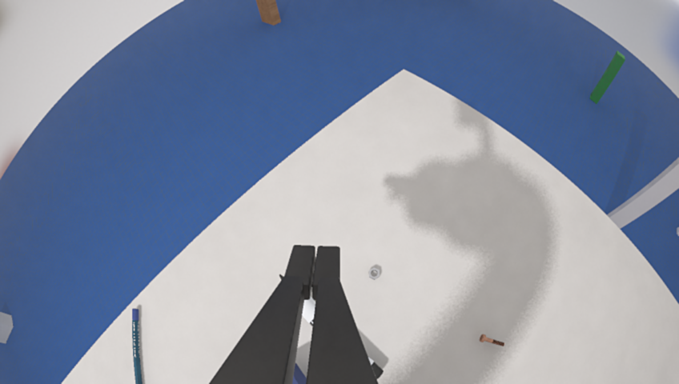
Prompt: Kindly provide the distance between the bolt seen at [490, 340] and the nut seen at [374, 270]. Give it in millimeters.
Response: They're about 131 mm apart.

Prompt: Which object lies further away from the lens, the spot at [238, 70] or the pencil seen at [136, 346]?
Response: The spot at [238, 70] is more distant.

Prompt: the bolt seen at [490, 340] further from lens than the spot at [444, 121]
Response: No.

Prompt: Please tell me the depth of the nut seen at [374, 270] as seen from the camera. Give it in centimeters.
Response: That's 23.9 cm.

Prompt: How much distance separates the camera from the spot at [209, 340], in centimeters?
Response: It's roughly 22.0 cm from the lens.

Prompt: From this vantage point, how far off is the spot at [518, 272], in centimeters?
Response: The depth is 22.4 cm.

